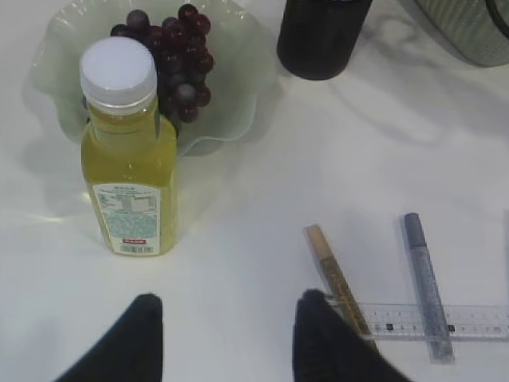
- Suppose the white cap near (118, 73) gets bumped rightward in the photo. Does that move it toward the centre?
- Yes
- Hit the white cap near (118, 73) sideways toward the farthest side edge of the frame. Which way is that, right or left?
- Right
